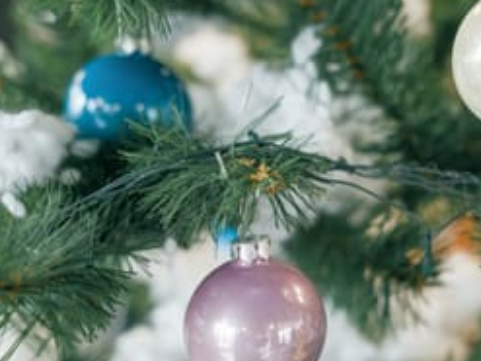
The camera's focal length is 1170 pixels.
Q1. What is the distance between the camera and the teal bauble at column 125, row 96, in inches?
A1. Roughly 21.5 in.

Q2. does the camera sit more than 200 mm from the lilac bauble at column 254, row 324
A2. Yes.

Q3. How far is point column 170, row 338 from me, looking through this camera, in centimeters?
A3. Roughly 66.5 cm.

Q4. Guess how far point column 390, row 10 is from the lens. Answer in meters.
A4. Roughly 0.562 m.

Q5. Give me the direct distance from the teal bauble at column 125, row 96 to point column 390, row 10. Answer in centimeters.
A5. Roughly 13.2 cm.

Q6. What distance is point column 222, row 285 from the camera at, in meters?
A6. Roughly 0.479 m.

